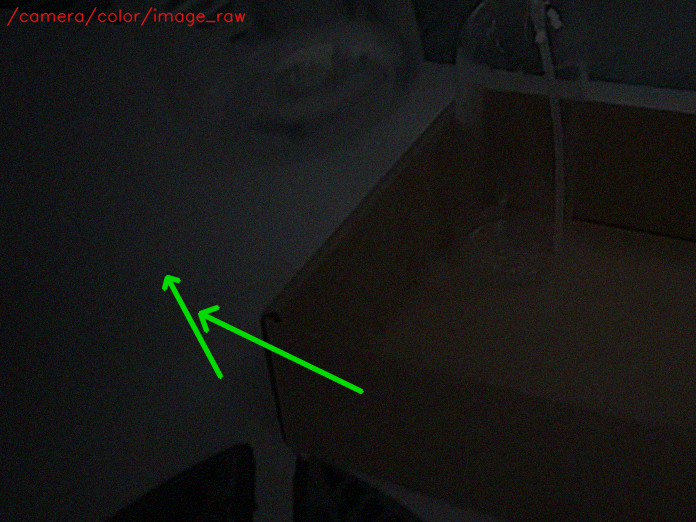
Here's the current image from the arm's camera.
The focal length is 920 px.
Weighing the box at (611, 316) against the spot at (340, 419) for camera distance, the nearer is the spot at (340, 419).
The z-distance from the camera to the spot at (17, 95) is 49 centimeters.
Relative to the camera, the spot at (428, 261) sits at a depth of 34 centimeters.
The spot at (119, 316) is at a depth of 33 centimeters.
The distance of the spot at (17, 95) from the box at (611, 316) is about 34 centimeters.
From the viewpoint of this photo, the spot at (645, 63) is 44 centimeters away.
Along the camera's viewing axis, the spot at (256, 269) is 35 centimeters out.
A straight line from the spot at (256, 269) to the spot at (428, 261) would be 6 centimeters long.
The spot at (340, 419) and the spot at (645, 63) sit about 27 centimeters from each other.
